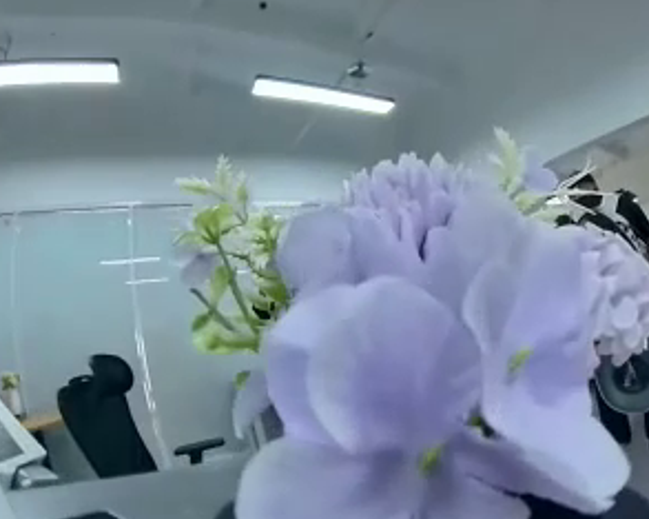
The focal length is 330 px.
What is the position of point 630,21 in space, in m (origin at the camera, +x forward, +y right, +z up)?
(1.781, 2.534, 2.227)

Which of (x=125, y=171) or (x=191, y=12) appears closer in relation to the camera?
(x=191, y=12)

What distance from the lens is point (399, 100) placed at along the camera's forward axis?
4025 mm

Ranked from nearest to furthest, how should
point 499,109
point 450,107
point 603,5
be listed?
point 603,5 < point 499,109 < point 450,107

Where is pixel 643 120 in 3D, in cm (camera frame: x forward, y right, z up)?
(188.3, 261.5, 124.0)

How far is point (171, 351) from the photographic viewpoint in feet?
10.67

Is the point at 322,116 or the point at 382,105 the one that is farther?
the point at 322,116

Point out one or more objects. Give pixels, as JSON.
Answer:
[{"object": "blooms", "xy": [428, 369]}]

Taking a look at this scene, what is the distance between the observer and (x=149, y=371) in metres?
3.14

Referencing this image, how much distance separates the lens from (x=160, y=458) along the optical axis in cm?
295.9

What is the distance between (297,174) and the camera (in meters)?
4.07

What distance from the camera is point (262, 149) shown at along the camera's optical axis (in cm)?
395.2

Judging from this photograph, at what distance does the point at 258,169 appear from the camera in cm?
390.6

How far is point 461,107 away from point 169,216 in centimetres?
359.8

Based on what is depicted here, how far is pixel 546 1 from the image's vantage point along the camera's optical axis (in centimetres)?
241.2

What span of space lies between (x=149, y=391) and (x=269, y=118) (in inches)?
123.14

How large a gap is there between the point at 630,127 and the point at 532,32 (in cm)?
155.6

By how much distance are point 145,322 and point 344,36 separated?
3.38 meters
